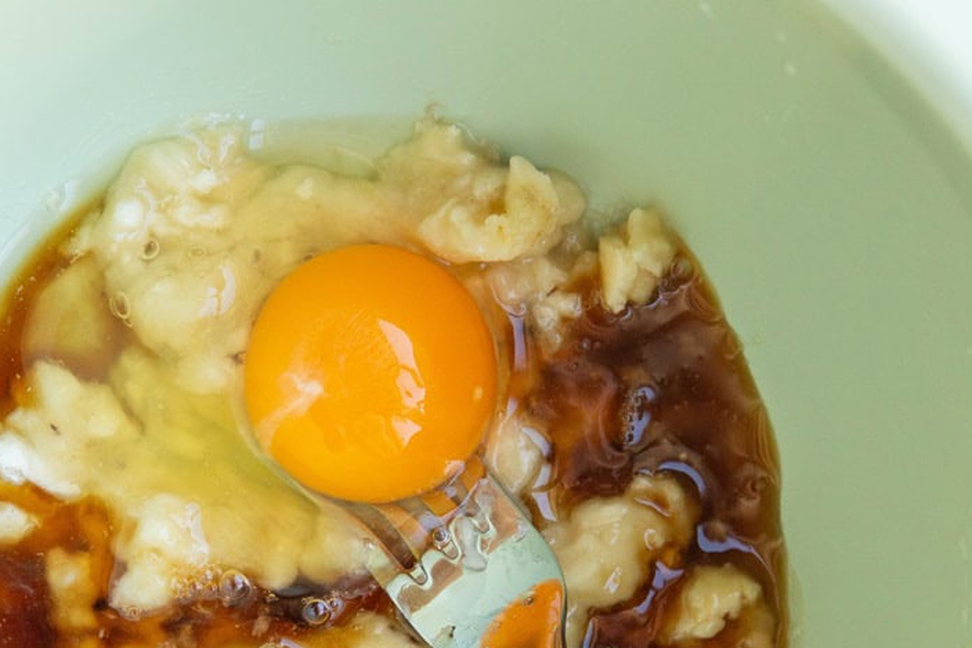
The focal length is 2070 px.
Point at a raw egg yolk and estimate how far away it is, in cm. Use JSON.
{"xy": [368, 375], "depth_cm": 32.7}
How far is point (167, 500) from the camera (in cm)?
34.6
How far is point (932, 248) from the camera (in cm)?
29.4
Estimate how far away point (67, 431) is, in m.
0.349
